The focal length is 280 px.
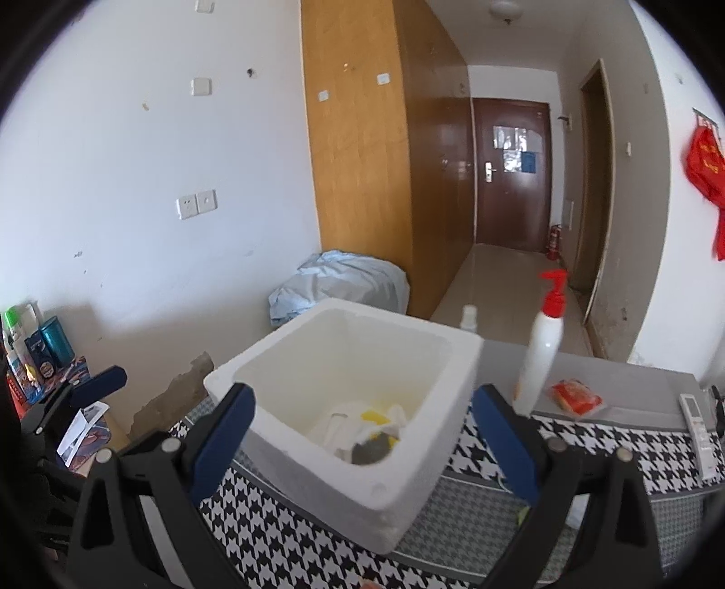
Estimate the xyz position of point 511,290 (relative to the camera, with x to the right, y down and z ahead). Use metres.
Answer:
(1.353, -0.166, 2.273)

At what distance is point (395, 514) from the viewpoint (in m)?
0.127

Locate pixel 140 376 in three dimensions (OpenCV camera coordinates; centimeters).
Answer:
(-87.3, 26.6, 80.5)

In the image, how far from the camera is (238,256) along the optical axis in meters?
1.159

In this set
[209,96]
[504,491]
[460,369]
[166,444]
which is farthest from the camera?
[209,96]

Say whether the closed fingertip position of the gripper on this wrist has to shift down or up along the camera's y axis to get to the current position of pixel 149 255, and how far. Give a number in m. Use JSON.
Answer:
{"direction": "up", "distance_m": 0.230}

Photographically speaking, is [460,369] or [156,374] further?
[156,374]

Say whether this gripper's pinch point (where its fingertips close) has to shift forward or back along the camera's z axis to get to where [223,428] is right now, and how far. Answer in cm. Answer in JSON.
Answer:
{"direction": "back", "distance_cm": 4.9}

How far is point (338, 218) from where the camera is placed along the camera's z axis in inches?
60.22

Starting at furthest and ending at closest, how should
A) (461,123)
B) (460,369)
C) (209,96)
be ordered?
(461,123), (209,96), (460,369)

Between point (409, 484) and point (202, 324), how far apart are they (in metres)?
1.175

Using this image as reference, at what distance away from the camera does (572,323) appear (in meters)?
1.701

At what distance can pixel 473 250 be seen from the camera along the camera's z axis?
3.281 m

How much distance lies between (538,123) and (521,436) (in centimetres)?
388.7

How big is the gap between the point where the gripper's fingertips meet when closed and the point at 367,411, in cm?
22.3

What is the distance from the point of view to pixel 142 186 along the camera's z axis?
688mm

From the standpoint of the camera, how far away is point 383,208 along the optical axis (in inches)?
53.84

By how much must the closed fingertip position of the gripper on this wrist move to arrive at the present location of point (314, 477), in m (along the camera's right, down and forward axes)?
(-0.028, 0.058, 0.003)

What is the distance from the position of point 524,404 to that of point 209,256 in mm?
1176

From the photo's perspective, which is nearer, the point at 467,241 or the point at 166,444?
the point at 166,444

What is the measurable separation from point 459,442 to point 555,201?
12.122 feet

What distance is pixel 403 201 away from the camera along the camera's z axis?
1302mm

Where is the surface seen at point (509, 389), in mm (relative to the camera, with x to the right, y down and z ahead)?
(220, 123, 365)

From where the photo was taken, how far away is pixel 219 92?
80.0 cm

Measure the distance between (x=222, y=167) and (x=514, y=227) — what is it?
345.1cm

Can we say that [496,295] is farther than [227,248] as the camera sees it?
Yes

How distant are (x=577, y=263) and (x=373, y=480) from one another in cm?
284.6
